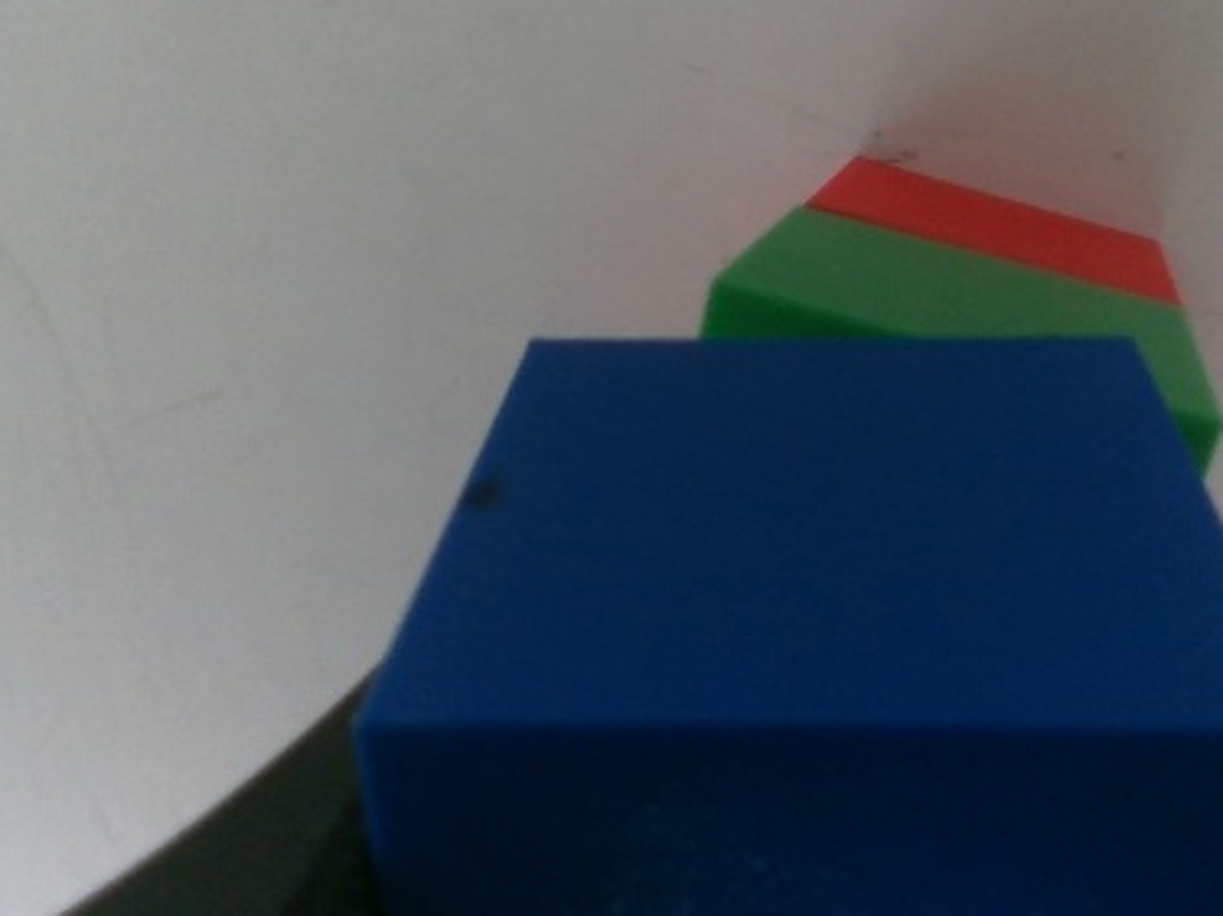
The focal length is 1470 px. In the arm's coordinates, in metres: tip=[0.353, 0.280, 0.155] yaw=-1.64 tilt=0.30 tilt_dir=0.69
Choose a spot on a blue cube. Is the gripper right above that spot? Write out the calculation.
Blue cube: pixel (843, 663)
Where the gripper would land: (812, 741)
Error right in the picture ≈ 0.005 m
Error up in the picture ≈ 0.013 m
Picture right, in the arm's axes = (cos(yaw), sin(yaw)) = (cos(-1.64), sin(-1.64)) = (-0.069, -0.998)
Picture up, in the arm's axes = (-sin(yaw), cos(yaw)) = (0.998, -0.069)
Move = error right · picture right + error up · picture up = 0.005 · (-0.069, -0.998) + 0.013 · (0.998, -0.069) = (0.013, -0.006) m
Target = tip + move = (0.353, 0.280) + (0.013, -0.006) = (0.366, 0.274) m
Length of the move = √(0.013² + (-0.006)²) = 0.014 m
Lined up (within 0.02 m)? 0.014 < 0.02, so yes
